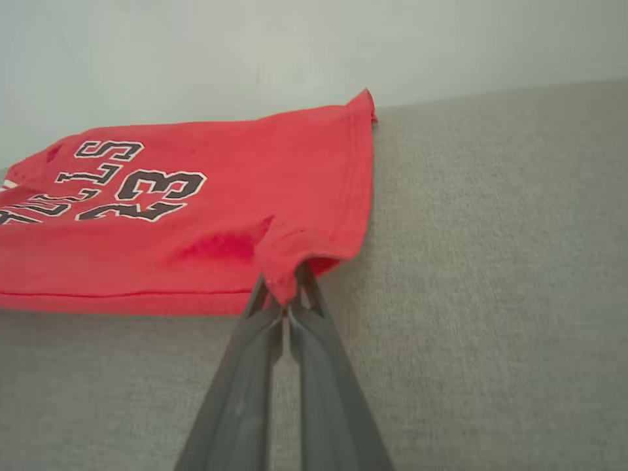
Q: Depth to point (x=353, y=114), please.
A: ~0.313 metres
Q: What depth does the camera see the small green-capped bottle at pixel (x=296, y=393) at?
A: Not in the image
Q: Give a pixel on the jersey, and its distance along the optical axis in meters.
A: (x=140, y=215), 0.247 metres
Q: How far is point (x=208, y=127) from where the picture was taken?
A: ~0.339 metres
